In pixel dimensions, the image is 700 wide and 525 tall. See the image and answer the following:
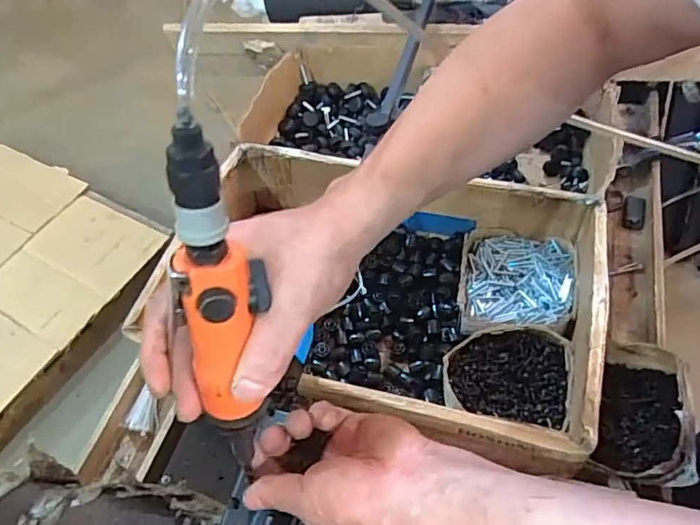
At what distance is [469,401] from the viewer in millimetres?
658

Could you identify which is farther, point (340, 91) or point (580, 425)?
point (340, 91)

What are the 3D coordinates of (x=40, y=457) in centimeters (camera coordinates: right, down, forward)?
(-30.9, 19.5, 55.3)

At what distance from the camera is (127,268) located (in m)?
1.681

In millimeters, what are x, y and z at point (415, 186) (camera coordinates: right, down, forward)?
(44, -51, 364)

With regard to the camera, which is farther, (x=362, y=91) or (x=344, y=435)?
(x=362, y=91)

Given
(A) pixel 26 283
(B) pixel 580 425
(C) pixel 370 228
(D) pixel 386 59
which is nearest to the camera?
(C) pixel 370 228

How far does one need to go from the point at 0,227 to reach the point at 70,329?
58.9 cm

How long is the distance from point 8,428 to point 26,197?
879 mm

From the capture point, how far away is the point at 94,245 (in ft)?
5.907

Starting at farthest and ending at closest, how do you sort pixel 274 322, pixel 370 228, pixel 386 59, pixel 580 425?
pixel 386 59, pixel 580 425, pixel 370 228, pixel 274 322

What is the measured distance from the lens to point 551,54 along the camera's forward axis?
1.203 ft

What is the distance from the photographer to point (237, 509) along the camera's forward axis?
0.451m

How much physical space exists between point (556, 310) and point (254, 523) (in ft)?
1.513

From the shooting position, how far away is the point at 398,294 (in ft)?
2.634

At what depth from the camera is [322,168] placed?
2.601 ft

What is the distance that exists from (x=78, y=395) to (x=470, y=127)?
1501 mm

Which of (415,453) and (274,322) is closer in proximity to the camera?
(274,322)

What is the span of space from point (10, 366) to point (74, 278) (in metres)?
0.289

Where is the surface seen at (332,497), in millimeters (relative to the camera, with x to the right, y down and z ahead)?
(-11, 151, 354)

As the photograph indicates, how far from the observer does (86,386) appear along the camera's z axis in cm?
154.7

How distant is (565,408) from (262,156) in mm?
530

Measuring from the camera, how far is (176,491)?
0.521 metres
